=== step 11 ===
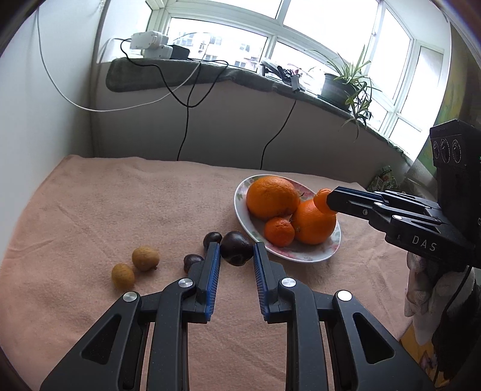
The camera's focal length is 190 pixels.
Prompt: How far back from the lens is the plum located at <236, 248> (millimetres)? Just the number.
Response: 118

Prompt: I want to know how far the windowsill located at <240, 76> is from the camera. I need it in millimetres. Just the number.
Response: 372

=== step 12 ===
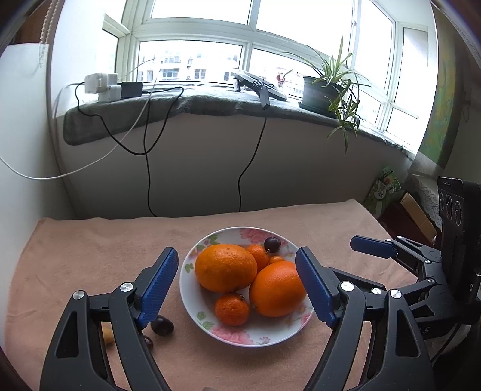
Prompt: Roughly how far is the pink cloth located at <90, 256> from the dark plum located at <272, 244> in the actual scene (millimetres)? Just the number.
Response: 288

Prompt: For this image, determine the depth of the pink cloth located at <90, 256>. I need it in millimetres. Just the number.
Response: 216

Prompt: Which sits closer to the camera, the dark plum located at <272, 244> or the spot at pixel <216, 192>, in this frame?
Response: dark plum located at <272, 244>

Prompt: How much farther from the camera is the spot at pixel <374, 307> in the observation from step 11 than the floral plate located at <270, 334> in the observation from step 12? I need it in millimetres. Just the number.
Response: 25

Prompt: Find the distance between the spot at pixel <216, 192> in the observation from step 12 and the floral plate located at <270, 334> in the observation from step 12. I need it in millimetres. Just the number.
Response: 366

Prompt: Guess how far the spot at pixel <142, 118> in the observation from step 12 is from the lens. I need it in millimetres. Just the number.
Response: 320

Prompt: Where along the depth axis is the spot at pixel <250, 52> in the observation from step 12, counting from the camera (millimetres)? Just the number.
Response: 882

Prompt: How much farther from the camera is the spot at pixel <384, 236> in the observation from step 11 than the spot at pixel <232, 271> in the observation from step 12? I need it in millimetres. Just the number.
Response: 159

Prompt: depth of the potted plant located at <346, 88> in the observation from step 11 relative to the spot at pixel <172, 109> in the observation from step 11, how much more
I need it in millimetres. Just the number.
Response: 63

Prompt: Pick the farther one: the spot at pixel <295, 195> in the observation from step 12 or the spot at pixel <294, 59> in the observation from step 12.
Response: spot at pixel <294, 59> in the observation from step 12

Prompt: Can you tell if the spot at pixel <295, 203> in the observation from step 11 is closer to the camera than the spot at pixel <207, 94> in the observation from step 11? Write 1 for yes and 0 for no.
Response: 1

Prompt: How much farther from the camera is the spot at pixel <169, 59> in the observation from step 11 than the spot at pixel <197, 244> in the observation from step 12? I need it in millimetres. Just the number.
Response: 66

